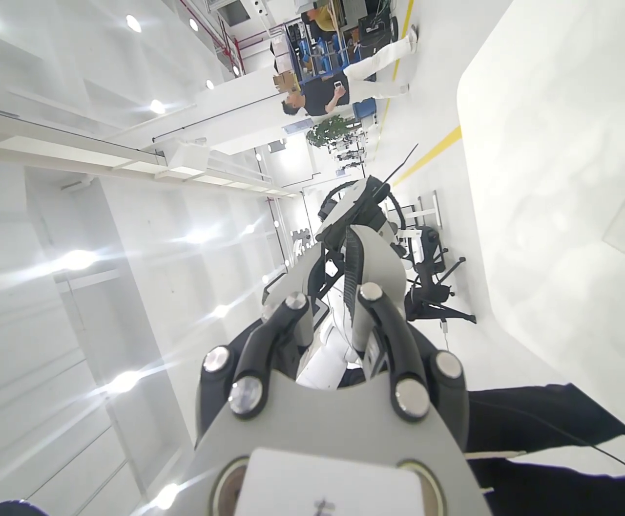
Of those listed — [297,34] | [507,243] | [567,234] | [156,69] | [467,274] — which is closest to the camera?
[567,234]

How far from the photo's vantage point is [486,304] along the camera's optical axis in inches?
78.20

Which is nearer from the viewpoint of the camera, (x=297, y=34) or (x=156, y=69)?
(x=297, y=34)

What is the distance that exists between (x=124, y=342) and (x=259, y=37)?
9809 mm

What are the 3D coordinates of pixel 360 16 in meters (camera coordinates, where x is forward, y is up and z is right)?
(3.070, 3.172, 0.405)

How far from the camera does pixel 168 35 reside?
20.838 ft

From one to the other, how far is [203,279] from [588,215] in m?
7.994

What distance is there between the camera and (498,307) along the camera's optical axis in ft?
1.705

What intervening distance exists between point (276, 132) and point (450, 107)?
5131mm

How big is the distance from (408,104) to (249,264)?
7.400 meters

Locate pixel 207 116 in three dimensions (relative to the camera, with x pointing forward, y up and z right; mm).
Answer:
(5884, 3380, -3351)

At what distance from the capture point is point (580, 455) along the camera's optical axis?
124.1 cm

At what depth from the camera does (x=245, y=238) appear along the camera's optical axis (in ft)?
27.957

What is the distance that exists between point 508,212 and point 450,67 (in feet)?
6.704

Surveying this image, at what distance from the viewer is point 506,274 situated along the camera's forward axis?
463 mm

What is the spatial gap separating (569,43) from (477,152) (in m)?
0.236

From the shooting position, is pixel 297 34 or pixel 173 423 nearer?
pixel 297 34

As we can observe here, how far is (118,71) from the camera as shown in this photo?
5.358m

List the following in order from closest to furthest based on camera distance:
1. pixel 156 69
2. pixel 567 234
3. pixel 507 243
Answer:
pixel 567 234 → pixel 507 243 → pixel 156 69

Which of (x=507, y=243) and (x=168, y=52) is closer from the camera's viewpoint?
(x=507, y=243)

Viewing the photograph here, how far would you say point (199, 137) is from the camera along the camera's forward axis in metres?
6.075

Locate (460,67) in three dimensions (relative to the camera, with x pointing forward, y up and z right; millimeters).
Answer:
(1648, 1318, 975)

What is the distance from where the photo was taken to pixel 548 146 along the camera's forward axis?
0.307 m
